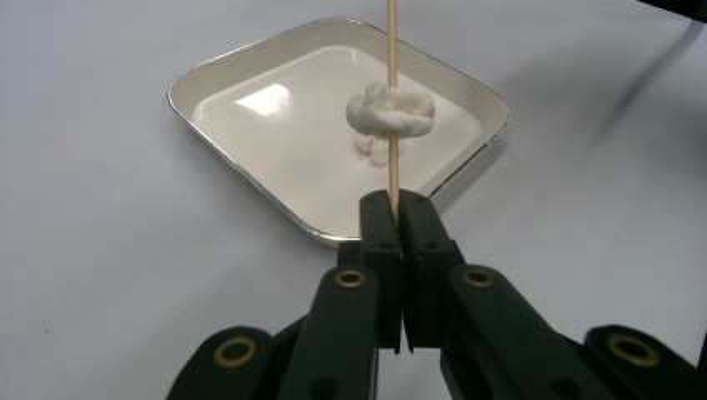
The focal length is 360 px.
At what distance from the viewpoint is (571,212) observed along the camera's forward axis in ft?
0.621

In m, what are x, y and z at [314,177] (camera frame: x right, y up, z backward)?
(-0.020, 0.012, -0.184)

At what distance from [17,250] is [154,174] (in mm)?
60

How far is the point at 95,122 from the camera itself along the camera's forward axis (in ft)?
0.642

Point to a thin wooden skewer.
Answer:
(391, 159)

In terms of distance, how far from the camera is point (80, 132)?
0.190m

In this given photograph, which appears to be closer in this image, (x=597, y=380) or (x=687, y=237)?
(x=597, y=380)

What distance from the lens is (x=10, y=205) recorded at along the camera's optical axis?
0.158 m

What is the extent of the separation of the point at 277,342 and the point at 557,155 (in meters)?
0.214

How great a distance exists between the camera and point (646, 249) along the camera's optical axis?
17.8cm

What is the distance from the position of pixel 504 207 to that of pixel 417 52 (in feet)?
0.391

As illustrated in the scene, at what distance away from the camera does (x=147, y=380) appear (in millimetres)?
121

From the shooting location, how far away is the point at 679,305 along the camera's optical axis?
0.523ft

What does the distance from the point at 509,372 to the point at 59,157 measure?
0.217 metres

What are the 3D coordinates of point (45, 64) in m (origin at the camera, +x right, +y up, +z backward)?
(-0.192, 0.085, -0.224)

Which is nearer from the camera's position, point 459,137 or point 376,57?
point 459,137

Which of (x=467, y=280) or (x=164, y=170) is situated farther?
(x=164, y=170)

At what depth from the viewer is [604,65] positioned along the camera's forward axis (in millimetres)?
296
